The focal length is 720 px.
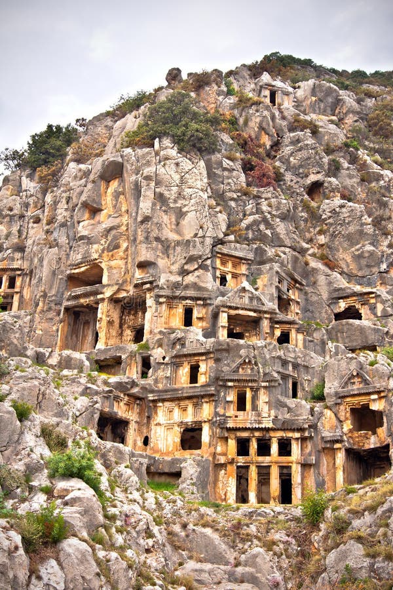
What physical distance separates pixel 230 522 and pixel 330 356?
22273 mm

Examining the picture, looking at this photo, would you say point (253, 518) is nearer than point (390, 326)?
Yes

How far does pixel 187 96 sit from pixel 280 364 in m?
31.2

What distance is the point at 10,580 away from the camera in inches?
910

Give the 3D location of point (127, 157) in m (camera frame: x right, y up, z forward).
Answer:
(-6.11, 12.19, 63.62)

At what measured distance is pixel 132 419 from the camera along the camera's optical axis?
50.4 metres

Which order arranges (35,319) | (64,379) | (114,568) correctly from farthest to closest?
(35,319)
(64,379)
(114,568)

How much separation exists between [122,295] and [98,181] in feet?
38.5

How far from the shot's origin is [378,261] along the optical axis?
212 feet

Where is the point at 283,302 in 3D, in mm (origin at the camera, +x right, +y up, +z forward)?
(7640, -663, 63375)

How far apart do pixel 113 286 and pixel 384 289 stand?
23.8 m

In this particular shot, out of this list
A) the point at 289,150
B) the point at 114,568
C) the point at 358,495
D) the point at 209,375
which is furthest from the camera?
the point at 289,150

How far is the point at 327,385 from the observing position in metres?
50.5

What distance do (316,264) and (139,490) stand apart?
35.9 meters

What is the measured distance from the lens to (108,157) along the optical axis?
65188 millimetres

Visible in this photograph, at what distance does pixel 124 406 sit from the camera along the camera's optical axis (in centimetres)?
4997

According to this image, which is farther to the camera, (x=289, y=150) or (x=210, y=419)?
(x=289, y=150)

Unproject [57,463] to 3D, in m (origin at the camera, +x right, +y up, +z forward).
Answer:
(-5.57, -6.78, 28.95)

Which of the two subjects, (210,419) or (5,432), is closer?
(5,432)

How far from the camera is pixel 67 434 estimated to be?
32.3 meters

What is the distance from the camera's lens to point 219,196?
6594 cm

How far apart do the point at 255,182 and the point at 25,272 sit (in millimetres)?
23695

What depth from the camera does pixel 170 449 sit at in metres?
49.4
